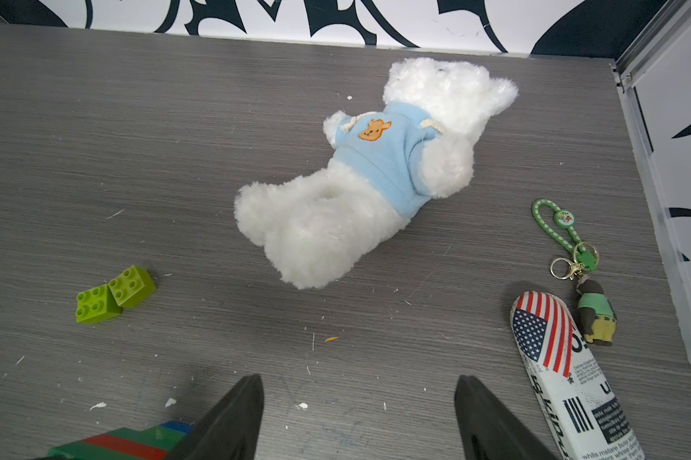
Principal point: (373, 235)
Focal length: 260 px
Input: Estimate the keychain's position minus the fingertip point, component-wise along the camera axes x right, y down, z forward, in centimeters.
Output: (23.4, 1.4, 17.3)
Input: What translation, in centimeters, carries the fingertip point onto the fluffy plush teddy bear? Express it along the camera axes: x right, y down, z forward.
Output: (-3.2, -6.2, 8.9)
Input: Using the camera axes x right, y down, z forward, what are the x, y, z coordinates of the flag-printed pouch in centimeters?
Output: (19.2, 15.6, 21.8)
